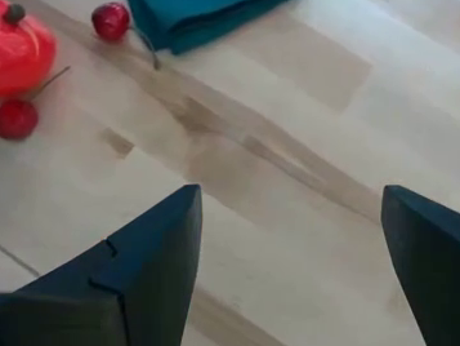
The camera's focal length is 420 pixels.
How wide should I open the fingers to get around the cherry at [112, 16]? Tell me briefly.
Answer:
Something like 21 millimetres.
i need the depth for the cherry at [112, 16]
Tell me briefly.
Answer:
Around 255 millimetres.
